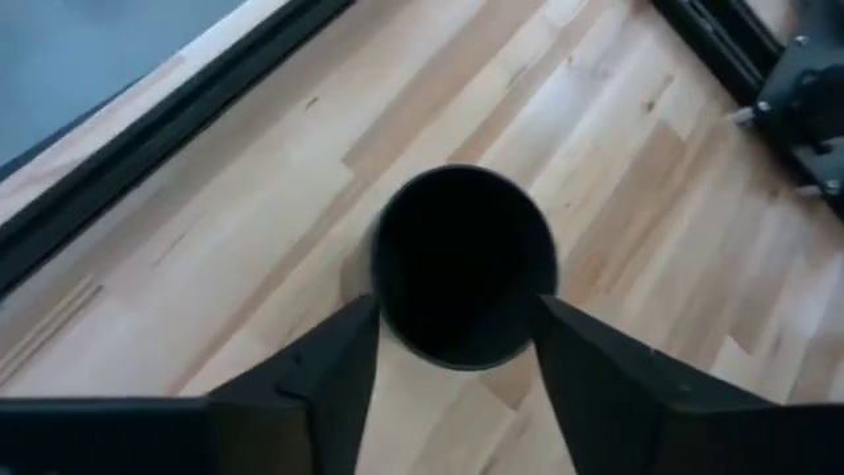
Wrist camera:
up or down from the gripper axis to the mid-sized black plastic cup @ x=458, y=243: down
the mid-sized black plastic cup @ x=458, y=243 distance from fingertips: 12.2 cm
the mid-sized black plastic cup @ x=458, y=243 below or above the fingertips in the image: above
